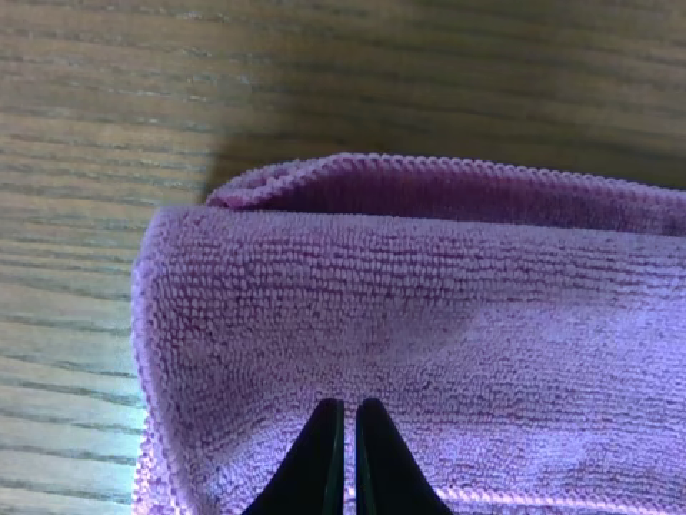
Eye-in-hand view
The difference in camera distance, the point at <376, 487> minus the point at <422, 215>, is -5.2 cm.
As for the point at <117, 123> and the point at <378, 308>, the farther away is the point at <117, 123>.
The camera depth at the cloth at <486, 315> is 10.2 cm.
